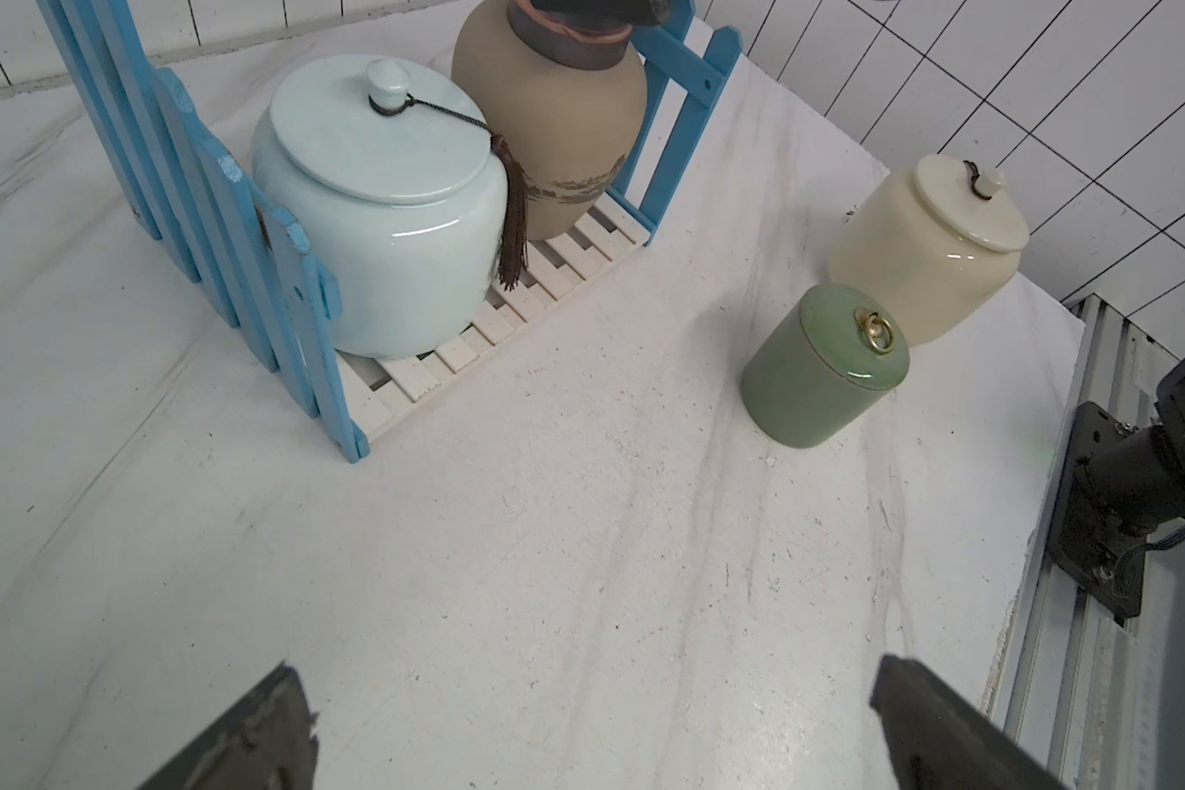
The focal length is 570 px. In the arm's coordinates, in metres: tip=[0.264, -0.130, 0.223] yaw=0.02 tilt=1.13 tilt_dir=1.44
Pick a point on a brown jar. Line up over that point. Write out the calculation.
Brown jar: pixel (551, 74)
Going straight down, the gripper lands at: (449, 768)
Gap right in the picture ≈ 0.003 m
Gap up in the picture ≈ 0.291 m
Picture right, in the arm's axes = (cos(yaw), sin(yaw)) = (cos(0.02), sin(0.02)) = (1.000, 0.020)
Picture up, in the arm's axes = (-sin(yaw), cos(yaw)) = (-0.020, 1.000)
Move = gap right × picture right + gap up × picture up = 0.003 × (1.000, 0.020) + 0.291 × (-0.020, 1.000) = (-0.003, 0.291) m
New position = tip + move = (0.264, -0.130) + (-0.003, 0.291) = (0.261, 0.161) m
Distance to move = √((-0.003)² + 0.291²) = 0.291 m
Lined up to begin with (within 0.02 m)? 0.291 ≥ 0.02, so no
